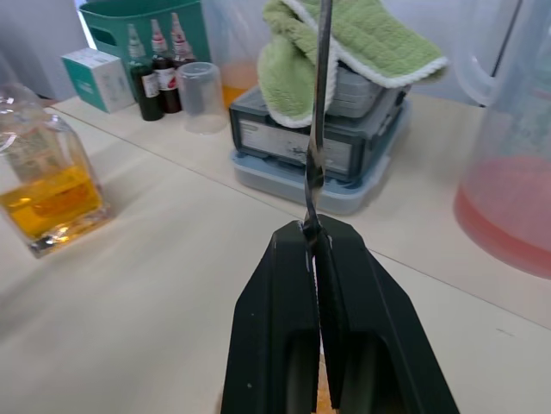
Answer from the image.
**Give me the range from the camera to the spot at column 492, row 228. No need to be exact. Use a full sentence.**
Along the camera's viewing axis, the spot at column 492, row 228 is 13in out.

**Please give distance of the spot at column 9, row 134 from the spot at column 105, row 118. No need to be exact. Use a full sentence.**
The distance from the spot at column 9, row 134 to the spot at column 105, row 118 is 11in.

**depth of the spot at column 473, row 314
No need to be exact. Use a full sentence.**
The depth at the spot at column 473, row 314 is 11in.

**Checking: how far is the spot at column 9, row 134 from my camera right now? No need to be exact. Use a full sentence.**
The distance from the camera to the spot at column 9, row 134 is 12in.

